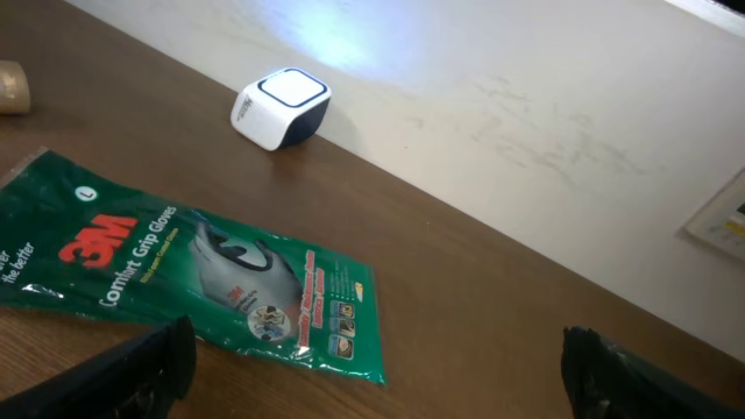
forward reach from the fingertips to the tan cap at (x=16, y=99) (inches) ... 11.3
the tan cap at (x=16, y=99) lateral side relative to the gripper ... left
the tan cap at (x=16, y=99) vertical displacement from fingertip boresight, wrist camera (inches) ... up by 0.7
